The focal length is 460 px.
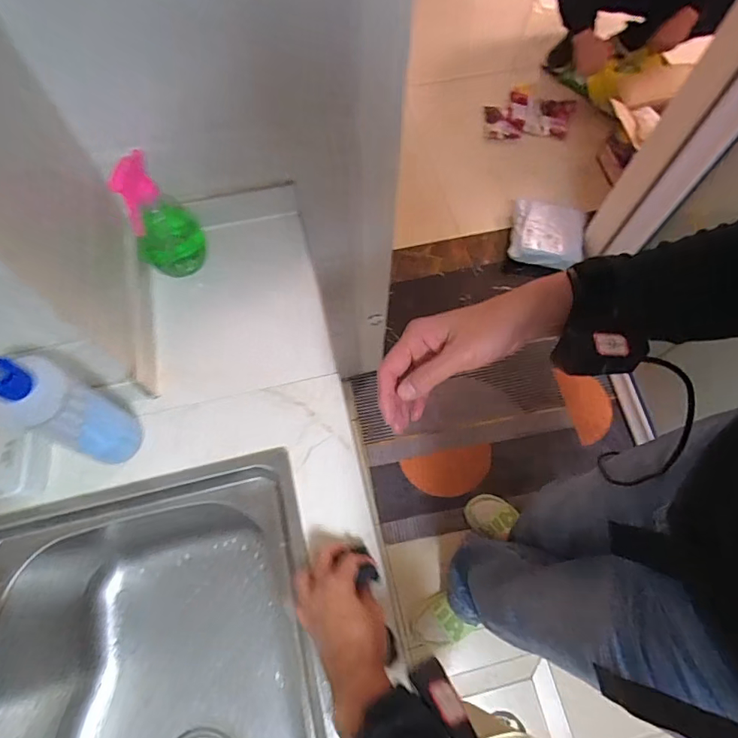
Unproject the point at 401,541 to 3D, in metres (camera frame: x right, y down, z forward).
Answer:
(0.084, 0.445, 1.187)

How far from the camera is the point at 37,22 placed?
0.420 meters

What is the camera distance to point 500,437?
4.178 ft

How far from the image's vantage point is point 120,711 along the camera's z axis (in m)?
0.613

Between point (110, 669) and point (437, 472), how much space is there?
82.6cm

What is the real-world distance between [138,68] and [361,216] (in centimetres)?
38.6

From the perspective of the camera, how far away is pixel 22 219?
52.0cm

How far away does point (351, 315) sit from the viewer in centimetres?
104.4

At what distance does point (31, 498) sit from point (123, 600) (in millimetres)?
230

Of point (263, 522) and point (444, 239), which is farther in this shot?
point (444, 239)

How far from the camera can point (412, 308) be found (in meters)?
1.465

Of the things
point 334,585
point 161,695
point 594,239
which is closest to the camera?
point 334,585

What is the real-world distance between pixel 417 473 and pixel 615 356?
0.938m

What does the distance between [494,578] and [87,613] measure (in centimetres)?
64.4

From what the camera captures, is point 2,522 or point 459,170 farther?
point 459,170

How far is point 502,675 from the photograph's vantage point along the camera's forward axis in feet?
3.530

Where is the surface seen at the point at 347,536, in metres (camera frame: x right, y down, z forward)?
(-0.025, 0.192, 0.529)

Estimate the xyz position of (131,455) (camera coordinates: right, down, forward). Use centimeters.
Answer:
(-28.5, 10.4, 55.2)

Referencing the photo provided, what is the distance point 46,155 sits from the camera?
52.9 centimetres

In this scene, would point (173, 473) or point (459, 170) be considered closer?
point (173, 473)

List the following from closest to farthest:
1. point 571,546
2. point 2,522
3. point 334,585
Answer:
point 334,585 → point 2,522 → point 571,546

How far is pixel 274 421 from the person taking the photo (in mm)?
582

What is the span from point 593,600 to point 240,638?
0.480 metres
